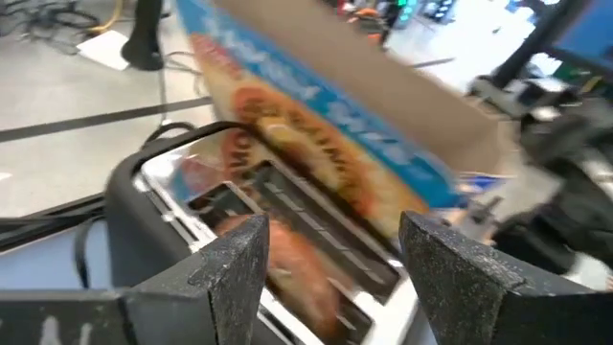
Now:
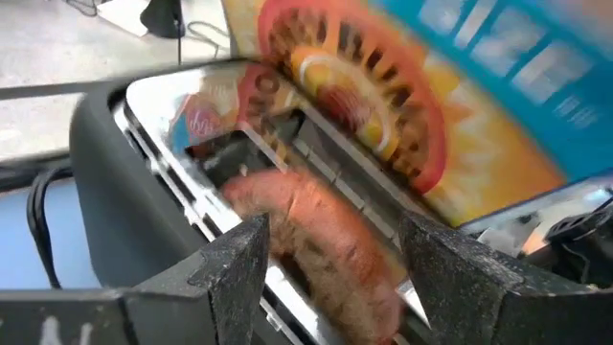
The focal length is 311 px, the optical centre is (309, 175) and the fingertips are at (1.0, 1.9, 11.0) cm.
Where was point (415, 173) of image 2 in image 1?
[354, 202]
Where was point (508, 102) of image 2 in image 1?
[388, 163]
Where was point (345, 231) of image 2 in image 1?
[299, 251]
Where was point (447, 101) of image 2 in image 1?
[359, 160]
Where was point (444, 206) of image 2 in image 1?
[378, 224]
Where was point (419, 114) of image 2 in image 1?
[347, 165]
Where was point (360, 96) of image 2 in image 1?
[309, 151]
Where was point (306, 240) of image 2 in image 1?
[272, 258]
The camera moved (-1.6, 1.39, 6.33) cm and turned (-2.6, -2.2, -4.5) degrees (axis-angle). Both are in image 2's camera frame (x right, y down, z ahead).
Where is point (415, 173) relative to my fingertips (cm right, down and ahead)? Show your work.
Same point in image 1: (354, 202)
Lens distortion: small
With the camera's turn undone = (354, 202) rotated by (2.6, 2.2, 4.5) degrees = (364, 192)
Parallax in x = 364 - 415 = -51 px
Pixels from centre = 364 - 309 = 55 px
Depth = (focal length * move right - pixels from centre * move ahead) / parallax = (311 * (-1.6) - 55 * 6.33) / (-51) = (-497.6 - 348.15) / (-51) = -845.75 / (-51) = 16.6 cm
Right of the camera = (x - centre x) * depth / focal length = (415 - 309) * 16.6 / 311 = 5.7 cm
Down from the camera = (y - centre y) * depth / focal length = (173 - 175) * 16.6 / 311 = -0.1 cm
From the fingertips = (right, down, depth) - fingertips = (5.7, -0.1, 16.6) - (1.0, 1.9, 11.0) = (4.7, -2.0, 5.6) cm
Would closing now pinch that exact spot? no
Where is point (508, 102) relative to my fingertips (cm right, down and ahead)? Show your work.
Same point in image 1: (388, 163)
Lens distortion: small
With the camera's turn undone = (388, 163) rotated by (2.6, 2.2, 4.5) degrees = (402, 155)
Parallax in x = 402 - 508 = -106 px
Pixels from centre = 402 - 309 = 93 px
Depth = (focal length * move right - pixels from centre * move ahead) / parallax = (311 * (-1.6) - 93 * 6.33) / (-106) = (-497.6 - 588.69) / (-106) = -1086.29 / (-106) = 10.2 cm
Right of the camera = (x - centre x) * depth / focal length = (508 - 309) * 10.2 / 311 = 6.5 cm
Down from the camera = (y - centre y) * depth / focal length = (102 - 175) * 10.2 / 311 = -2.4 cm
From the fingertips = (right, down, depth) - fingertips = (6.5, -2.4, 10.2) - (1.0, 1.9, 11.0) = (5.5, -4.3, -0.8) cm
Would closing now pinch that exact spot? no
